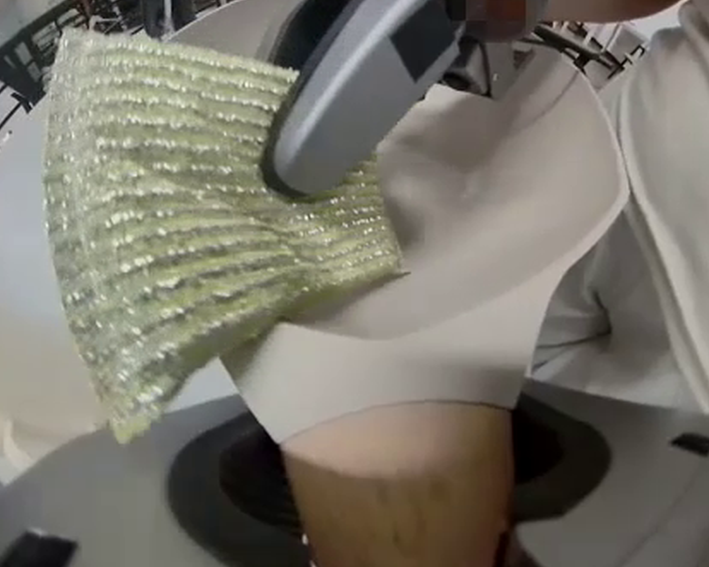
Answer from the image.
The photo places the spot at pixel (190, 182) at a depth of 8 cm.
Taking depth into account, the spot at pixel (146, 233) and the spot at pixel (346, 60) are 9 cm apart.
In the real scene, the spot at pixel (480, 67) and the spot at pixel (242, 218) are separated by 15 cm, point to point.
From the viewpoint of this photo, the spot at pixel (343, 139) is 9 cm away.
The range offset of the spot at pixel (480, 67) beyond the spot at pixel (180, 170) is 3 cm.
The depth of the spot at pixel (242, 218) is 9 cm.
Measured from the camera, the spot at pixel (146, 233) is 7 cm away.
